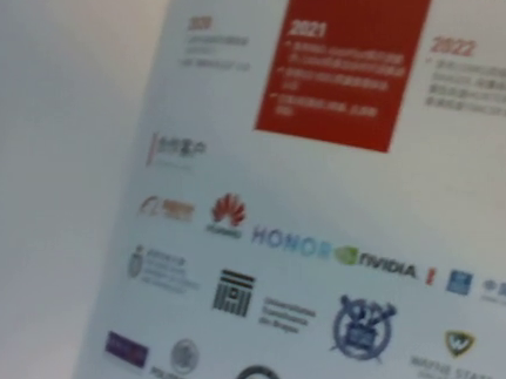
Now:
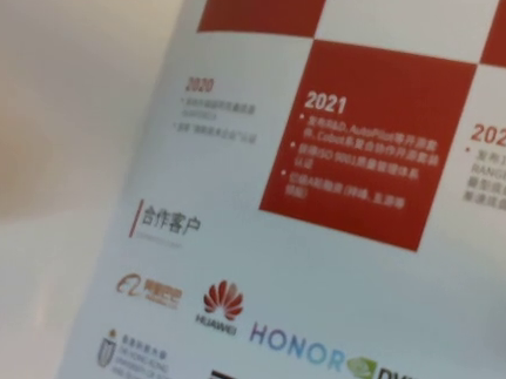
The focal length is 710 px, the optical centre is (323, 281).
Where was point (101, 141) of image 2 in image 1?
[103, 94]
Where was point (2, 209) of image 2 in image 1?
[25, 163]
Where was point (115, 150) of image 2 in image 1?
[117, 101]
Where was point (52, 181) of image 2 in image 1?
[65, 134]
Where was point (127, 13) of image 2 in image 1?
out of view
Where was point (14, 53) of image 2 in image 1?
[17, 22]
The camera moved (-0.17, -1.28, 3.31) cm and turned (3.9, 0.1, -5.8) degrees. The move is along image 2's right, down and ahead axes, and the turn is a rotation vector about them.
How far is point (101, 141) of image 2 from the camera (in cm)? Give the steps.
In image 1: (103, 94)
Lens distortion: small
Corrected for the turn = (103, 94) rotated by (-3.9, -0.1, 5.8) degrees = (123, 124)
Shift in x = 123 - 101 = 22 px
Pixels from centre = 123 - 323 = -200 px
Depth = (focal length * move right - pixels from centre * move ahead) / shift = (710 * (-0.17) - (-200) * 3.31) / 22 = (-120.7 - (-662)) / 22 = 541.3 / 22 = 24.6 cm
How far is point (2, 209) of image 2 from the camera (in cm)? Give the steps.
In image 1: (25, 163)
Lens distortion: small
Corrected for the turn = (25, 163) rotated by (-3.9, -0.1, 5.8) degrees = (38, 183)
Shift in x = 38 - 2 = 36 px
Pixels from centre = 38 - 323 = -285 px
Depth = (focal length * move right - pixels from centre * move ahead) / shift = (710 * (-0.17) - (-285) * 3.31) / 36 = (-120.7 - (-943.35)) / 36 = 822.65 / 36 = 22.9 cm
